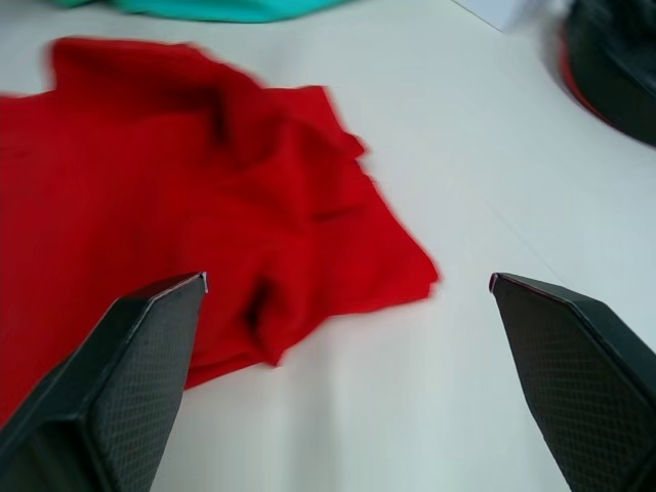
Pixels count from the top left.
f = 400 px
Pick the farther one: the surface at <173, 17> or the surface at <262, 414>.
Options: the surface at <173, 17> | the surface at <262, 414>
the surface at <173, 17>
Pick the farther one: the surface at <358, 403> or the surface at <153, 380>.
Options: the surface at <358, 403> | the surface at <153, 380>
the surface at <358, 403>
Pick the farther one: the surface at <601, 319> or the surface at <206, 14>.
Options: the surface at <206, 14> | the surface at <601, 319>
the surface at <206, 14>
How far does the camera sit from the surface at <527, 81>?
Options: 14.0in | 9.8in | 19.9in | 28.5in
14.0in
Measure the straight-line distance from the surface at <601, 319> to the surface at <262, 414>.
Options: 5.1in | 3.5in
5.1in
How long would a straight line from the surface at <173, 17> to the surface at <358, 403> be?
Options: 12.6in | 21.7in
12.6in
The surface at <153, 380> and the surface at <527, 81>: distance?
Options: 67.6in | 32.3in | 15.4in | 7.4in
15.4in
